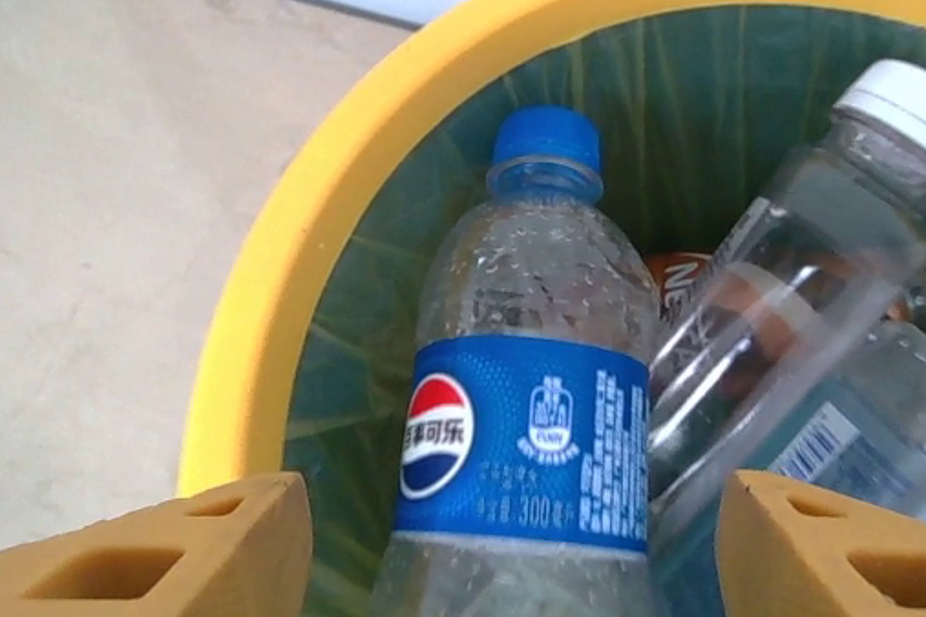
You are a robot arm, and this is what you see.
Operator: The white-capped bottle at pixel (808, 250) stays put; if you carried the blue-capped bottle at pixel (525, 415) there, would you move it right or left across the image?
1: left
2: right
Robot: 2
Operator: To land on the blue-capped bottle at pixel (525, 415), should the white-capped bottle at pixel (808, 250) move up or down on screen?
1: up
2: down
Robot: 2
